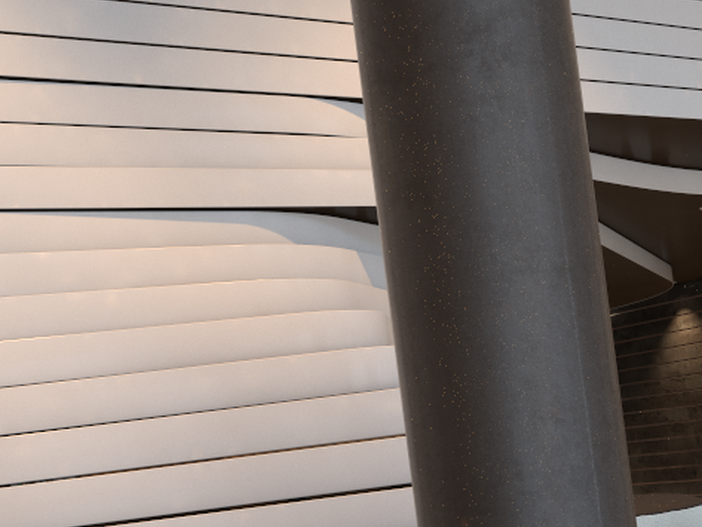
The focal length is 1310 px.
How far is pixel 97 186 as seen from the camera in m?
5.54

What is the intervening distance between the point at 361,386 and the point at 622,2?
11.3 feet

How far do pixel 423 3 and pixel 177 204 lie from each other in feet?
12.0

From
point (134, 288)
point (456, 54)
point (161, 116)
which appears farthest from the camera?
point (161, 116)

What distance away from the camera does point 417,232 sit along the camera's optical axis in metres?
2.15

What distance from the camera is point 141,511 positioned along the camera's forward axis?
184 inches

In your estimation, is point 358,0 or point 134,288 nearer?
point 358,0

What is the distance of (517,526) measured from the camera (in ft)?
6.67

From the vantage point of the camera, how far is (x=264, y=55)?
6.15 metres

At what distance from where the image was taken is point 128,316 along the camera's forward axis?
5.26 metres

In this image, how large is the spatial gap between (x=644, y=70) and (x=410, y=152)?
5608mm

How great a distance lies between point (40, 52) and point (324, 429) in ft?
6.60

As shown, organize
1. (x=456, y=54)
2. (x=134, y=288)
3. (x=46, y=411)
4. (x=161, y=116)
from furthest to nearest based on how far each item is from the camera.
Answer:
(x=161, y=116) → (x=134, y=288) → (x=46, y=411) → (x=456, y=54)

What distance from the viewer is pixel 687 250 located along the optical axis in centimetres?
1236

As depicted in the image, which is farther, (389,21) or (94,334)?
(94,334)

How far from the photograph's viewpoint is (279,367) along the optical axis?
196 inches

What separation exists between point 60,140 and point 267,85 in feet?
3.41

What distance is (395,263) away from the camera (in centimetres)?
220

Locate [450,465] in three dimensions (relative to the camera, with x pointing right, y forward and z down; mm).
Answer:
(160, 2094, 325)

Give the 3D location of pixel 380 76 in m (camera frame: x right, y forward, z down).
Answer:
(0.05, 2.22, -0.30)

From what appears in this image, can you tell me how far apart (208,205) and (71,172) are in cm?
59

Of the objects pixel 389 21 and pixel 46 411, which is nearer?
pixel 389 21

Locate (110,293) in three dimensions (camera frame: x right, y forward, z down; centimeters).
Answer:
(-94, 526, 12)
